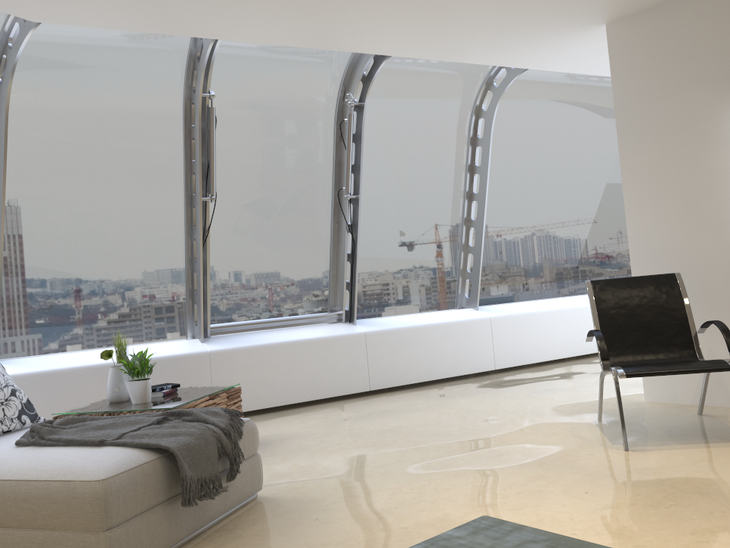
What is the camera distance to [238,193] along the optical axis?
6.23 meters

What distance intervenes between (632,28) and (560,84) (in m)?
2.46

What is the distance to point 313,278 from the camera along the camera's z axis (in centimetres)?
679

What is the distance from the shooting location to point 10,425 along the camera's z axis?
136 inches

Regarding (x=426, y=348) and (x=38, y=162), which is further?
(x=426, y=348)

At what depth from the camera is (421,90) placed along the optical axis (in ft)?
22.2

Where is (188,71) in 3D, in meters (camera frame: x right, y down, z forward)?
(-1.48, -1.70, 5.64)

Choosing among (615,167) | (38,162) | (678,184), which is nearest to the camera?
(678,184)

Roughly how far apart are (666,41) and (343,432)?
3.67m

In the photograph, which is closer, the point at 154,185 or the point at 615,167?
the point at 154,185

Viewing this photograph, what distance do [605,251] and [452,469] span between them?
5784 mm

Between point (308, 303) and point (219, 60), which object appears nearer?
point (219, 60)

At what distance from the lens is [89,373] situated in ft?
17.8

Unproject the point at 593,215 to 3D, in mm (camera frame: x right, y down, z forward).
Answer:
(2876, -742, 8413)

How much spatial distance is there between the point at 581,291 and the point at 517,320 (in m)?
1.62

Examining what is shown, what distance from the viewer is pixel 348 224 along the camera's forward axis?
671 centimetres

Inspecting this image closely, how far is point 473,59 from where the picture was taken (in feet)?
18.6

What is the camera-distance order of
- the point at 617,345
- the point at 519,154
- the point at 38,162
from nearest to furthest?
the point at 617,345, the point at 38,162, the point at 519,154

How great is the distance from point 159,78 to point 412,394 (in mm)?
3641

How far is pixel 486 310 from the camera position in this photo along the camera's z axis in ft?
24.6

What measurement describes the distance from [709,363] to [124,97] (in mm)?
4768

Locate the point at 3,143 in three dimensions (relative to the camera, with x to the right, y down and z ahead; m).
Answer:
(-2.71, -0.98, 5.03)

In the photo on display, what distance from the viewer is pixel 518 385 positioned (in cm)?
637
